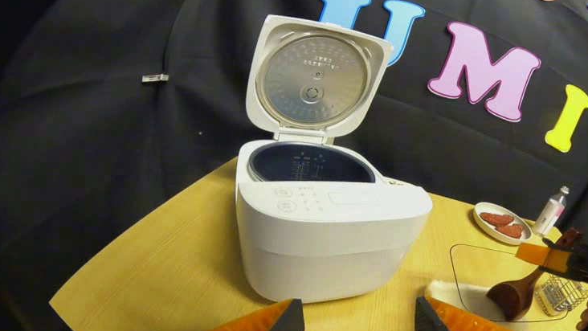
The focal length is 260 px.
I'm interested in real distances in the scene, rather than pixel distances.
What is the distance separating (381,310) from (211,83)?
2.830ft

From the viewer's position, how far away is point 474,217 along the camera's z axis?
0.57 metres

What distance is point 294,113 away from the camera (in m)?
0.47

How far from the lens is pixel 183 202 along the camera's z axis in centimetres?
49.0

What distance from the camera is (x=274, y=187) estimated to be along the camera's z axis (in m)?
0.24

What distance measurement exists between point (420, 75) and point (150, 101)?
89.2cm

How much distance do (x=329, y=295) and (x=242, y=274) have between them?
0.13 metres

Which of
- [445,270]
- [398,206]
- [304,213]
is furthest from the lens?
[445,270]

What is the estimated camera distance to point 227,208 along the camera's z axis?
1.633 ft

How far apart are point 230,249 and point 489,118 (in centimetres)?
83.4

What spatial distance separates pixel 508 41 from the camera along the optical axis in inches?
20.36

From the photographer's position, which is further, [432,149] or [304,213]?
[432,149]

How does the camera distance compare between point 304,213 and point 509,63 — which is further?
point 509,63

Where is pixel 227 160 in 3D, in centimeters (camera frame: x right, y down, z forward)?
(-24.0, -2.4, 90.3)

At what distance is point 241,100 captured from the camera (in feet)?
2.72

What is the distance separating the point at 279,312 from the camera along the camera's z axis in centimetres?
12.1

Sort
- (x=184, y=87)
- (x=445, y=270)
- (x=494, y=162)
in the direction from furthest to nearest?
1. (x=184, y=87)
2. (x=494, y=162)
3. (x=445, y=270)

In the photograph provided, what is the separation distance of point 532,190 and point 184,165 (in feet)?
4.35

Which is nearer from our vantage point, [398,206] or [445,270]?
[398,206]

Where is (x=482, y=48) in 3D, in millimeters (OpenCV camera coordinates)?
(552, -447, 568)

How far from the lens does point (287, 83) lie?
435 millimetres

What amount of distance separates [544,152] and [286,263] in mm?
970

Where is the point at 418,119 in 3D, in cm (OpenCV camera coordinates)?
(37.4, -17.0, 71.5)
